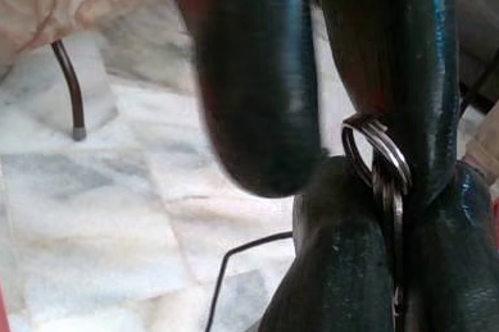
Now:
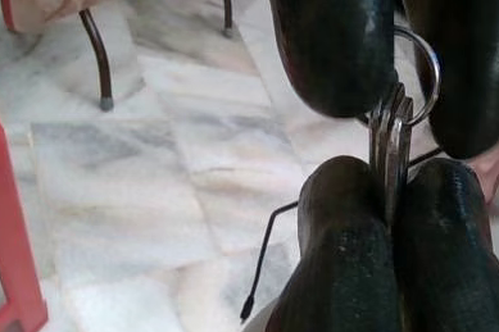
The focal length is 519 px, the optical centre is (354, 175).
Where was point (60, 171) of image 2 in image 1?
[31, 202]
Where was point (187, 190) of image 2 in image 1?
[161, 218]
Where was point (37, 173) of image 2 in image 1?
[7, 205]
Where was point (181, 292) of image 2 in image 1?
[155, 323]
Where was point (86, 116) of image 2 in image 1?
[57, 146]
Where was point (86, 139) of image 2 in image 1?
[58, 169]
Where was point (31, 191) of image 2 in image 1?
out of view
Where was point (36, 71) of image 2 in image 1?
[6, 101]
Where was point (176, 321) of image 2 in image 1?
out of view
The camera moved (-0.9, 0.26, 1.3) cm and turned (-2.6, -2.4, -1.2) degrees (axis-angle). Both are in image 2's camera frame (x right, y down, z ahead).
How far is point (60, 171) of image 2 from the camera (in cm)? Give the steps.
In image 1: (31, 202)
Lens distortion: too large to triangulate
Estimated depth ~ 92.3 cm
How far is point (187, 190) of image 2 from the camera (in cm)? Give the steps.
In image 1: (161, 218)
Lens distortion: small
Corrected for the turn = (161, 218) rotated by (2.6, 2.4, 1.2) degrees = (185, 190)
Shift in x = 185 - 187 = -2 px, too small to triangulate
Estimated depth ~ 100.2 cm
